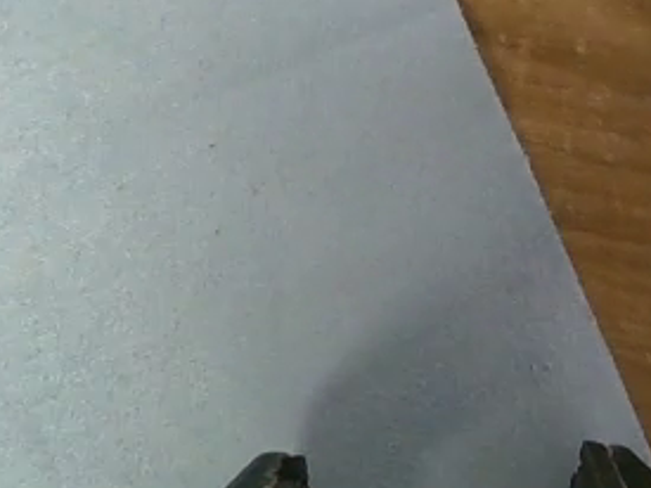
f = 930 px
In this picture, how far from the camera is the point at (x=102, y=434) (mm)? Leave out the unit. 107
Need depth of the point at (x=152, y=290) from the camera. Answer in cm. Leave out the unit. 10.4
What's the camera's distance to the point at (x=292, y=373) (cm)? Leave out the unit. 10.2
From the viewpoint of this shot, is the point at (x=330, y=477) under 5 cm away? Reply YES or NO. NO
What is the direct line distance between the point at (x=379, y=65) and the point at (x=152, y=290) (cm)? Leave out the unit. 3.5
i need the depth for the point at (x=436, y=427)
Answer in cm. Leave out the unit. 9.9
